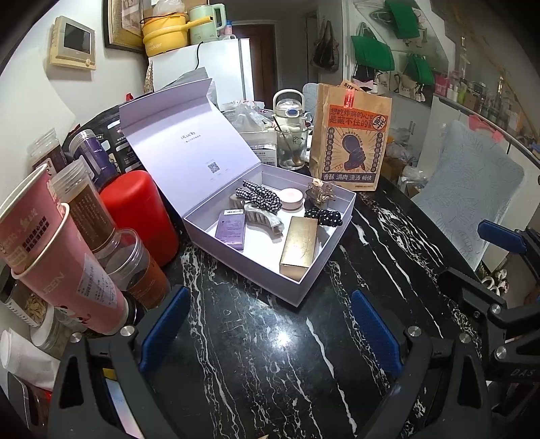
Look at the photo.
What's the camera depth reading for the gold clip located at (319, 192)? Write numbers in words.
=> thirty-six centimetres
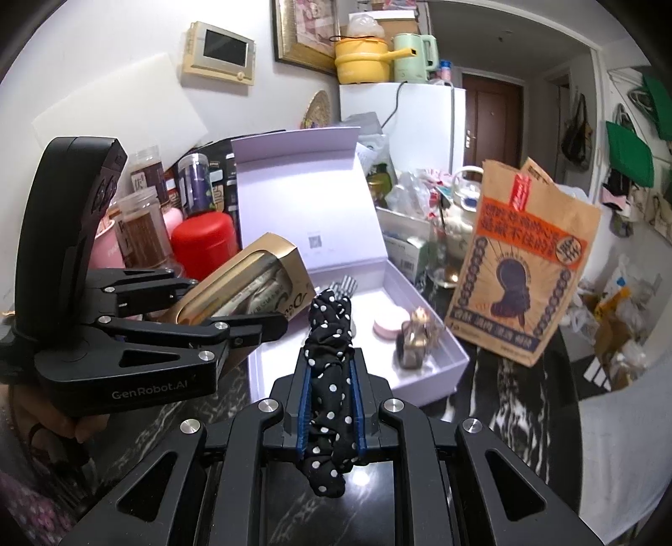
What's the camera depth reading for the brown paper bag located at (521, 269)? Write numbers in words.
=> twenty-four centimetres
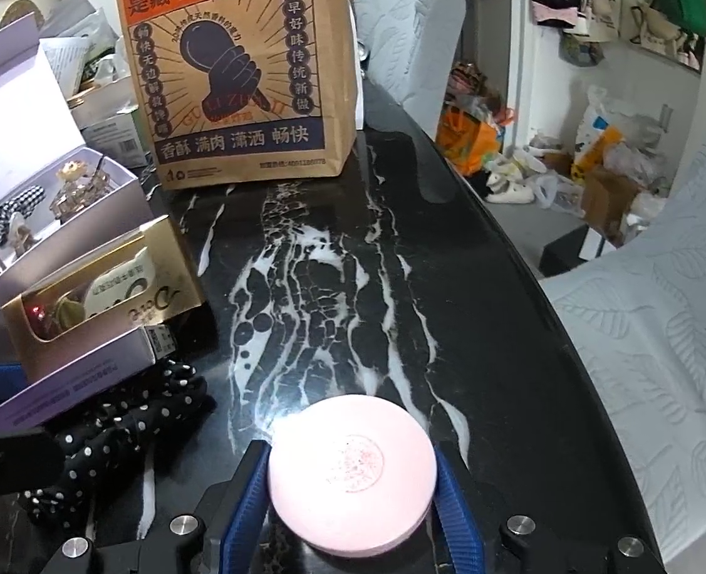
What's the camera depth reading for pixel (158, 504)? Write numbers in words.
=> eleven centimetres
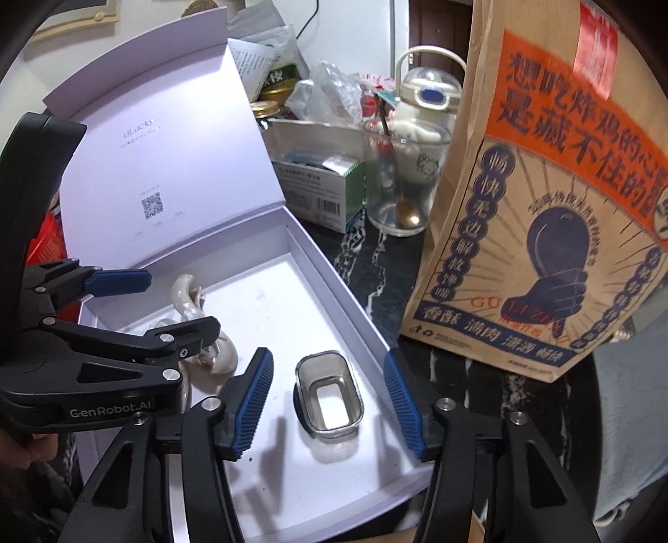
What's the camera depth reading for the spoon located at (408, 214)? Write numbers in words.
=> twenty-six centimetres
